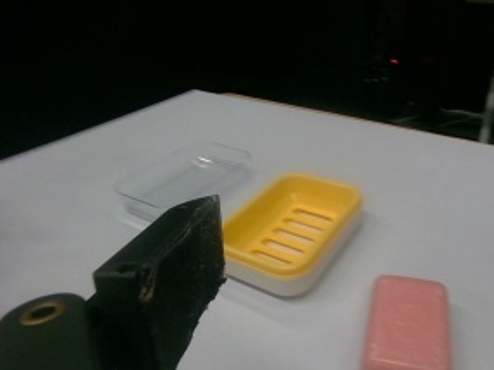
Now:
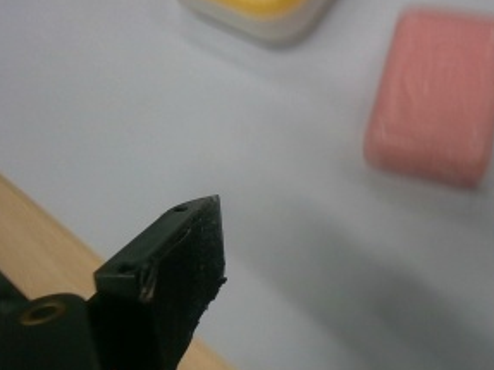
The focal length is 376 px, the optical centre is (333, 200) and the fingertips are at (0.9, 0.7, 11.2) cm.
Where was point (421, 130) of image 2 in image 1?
[401, 352]
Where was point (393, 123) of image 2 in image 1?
[381, 347]
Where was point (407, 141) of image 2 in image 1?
[393, 361]
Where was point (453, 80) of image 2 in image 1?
[417, 318]
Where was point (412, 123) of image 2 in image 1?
[394, 347]
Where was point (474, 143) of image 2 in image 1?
[440, 361]
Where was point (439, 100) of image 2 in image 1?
[410, 332]
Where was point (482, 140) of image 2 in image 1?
[445, 359]
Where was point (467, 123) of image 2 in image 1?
[432, 347]
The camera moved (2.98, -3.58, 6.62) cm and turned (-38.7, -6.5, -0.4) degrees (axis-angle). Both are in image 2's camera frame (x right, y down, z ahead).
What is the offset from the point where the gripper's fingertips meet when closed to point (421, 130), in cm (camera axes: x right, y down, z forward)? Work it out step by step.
In image 1: (401, 352)
Lens distortion: small
With the camera's turn undone = (401, 352) rotated by (38.7, 6.5, 0.4) degrees = (445, 88)
Shift in y = 88 - 130 = -42 px
Pixels from centre = 88 - 200 = -112 px
Depth = (focal length * move down - pixels from centre * move ahead) / shift = (376 * (-3.58) - (-112) * 6.62) / (-42) = (-1346.08 - (-741.44)) / (-42) = -604.64 / (-42) = 14.4 cm
Right of the camera = (x - centre x) * depth / focal length = (421 - 333) * 14.4 / 376 = 3.4 cm
Down from the camera = (y - centre y) * depth / focal length = (130 - 200) * 14.4 / 376 = -2.7 cm
From the fingertips = (right, down, depth) - fingertips = (3.4, -2.7, 14.4) - (0.9, 0.7, 11.2) = (2.5, -3.4, 3.2) cm
Would closing now pinch that exact spot? no
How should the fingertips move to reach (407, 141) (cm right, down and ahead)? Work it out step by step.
In image 1: (393, 361)
Lens distortion: small
With the camera's turn undone = (393, 361) rotated by (38.7, 6.5, 0.4) degrees = (435, 96)
Shift in y = 96 - 141 = -45 px
Pixels from centre = 96 - 200 = -104 px
Depth = (focal length * move down - pixels from centre * move ahead) / shift = (376 * (-3.58) - (-104) * 6.62) / (-45) = (-1346.08 - (-688.48)) / (-45) = -657.6 / (-45) = 14.6 cm
Right of the camera = (x - centre x) * depth / focal length = (407 - 333) * 14.6 / 376 = 2.9 cm
Down from the camera = (y - centre y) * depth / focal length = (141 - 200) * 14.6 / 376 = -2.3 cm
From the fingertips = (right, down, depth) - fingertips = (2.9, -2.3, 14.6) - (0.9, 0.7, 11.2) = (2.0, -3.0, 3.4) cm
Would closing now pinch that exact spot? no
